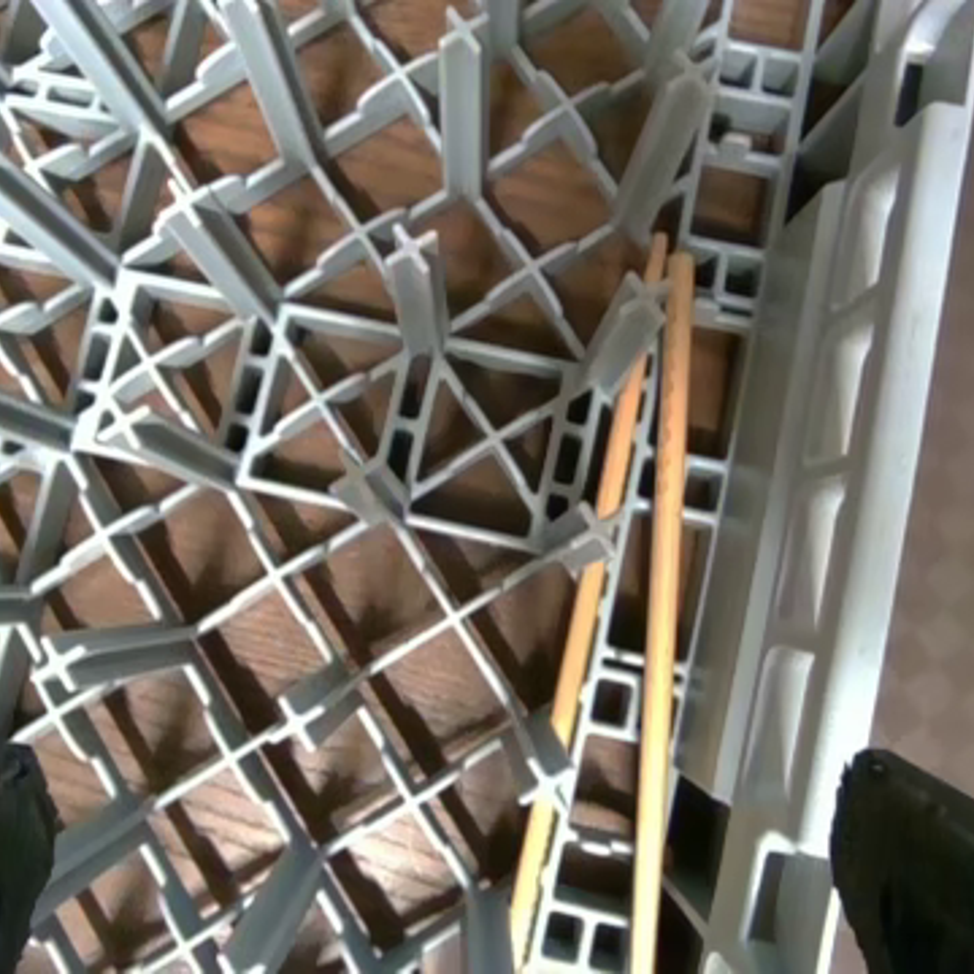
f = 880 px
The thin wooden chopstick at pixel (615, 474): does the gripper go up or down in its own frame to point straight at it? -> down
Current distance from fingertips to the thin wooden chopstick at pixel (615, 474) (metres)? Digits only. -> 0.181
